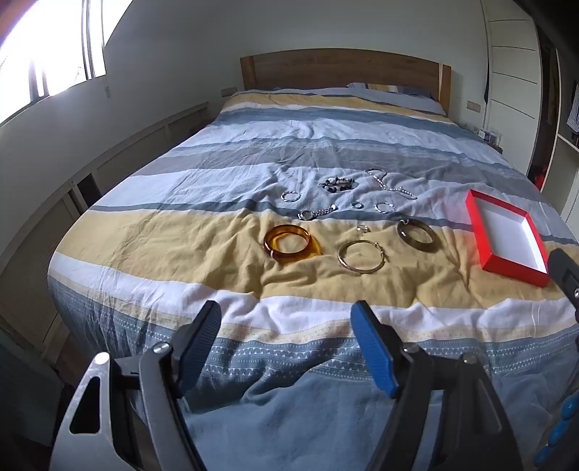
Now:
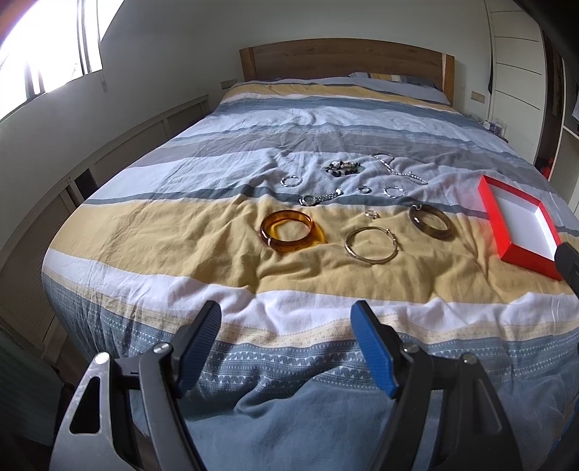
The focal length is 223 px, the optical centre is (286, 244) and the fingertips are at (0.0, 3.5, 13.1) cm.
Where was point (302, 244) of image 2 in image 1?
[300, 256]
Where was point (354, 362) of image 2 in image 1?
[344, 355]
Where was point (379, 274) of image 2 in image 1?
[367, 282]
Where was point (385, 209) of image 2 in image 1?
[375, 224]
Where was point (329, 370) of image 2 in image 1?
[323, 363]
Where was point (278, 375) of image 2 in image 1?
[281, 367]
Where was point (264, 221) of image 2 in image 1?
[267, 235]
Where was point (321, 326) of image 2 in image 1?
[316, 327]
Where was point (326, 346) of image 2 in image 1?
[321, 343]
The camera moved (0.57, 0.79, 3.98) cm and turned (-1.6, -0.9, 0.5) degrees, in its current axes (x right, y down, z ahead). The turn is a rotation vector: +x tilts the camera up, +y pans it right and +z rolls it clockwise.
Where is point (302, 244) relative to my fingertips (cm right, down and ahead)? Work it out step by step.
In image 1: (300, 256)
Lens distortion: small
Without the rotation = (300, 256) rotated by (1.6, 0.9, -0.5) degrees = (304, 250)
Disparity in y = 250 - 244 = 6 px, too small to triangulate
Depth by eye ≈ 27.9 cm
Right of the camera = (x - centre x) * depth / focal length = (302 - 286) * 27.9 / 223 = 2.0 cm
Down from the camera = (y - centre y) * depth / focal length = (244 - 244) * 27.9 / 223 = 0.0 cm
Offset = (right, down, depth) - fingertips = (2.0, 0.0, 27.9) - (0.0, 3.5, 13.1) = (2.0, -3.5, 14.8) cm
Would closing now pinch that exact spot? no
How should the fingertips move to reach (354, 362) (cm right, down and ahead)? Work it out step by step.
In image 1: (344, 355)
Lens distortion: noticeable, but triangulation still works here
Without the rotation = (344, 355) rotated by (1.6, 0.9, -0.5) degrees = (348, 347)
Disparity in y = 347 - 362 = -15 px
Pixels from centre = 347 - 244 = 103 px
Depth = (focal length * move down - pixels from centre * move ahead) / disparity = (223 * 0.79 - 103 * 3.98) / (-15) = (176.17 - 409.94) / (-15) = -233.77 / (-15) = 15.6 cm
Right of the camera ≈ 5.5 cm
Down from the camera ≈ 9.5 cm
Offset = (right, down, depth) - fingertips = (5.5, 9.5, 15.6) - (0.0, 3.5, 13.1) = (5.5, 6.0, 2.5) cm
Would closing now pinch that exact spot? no
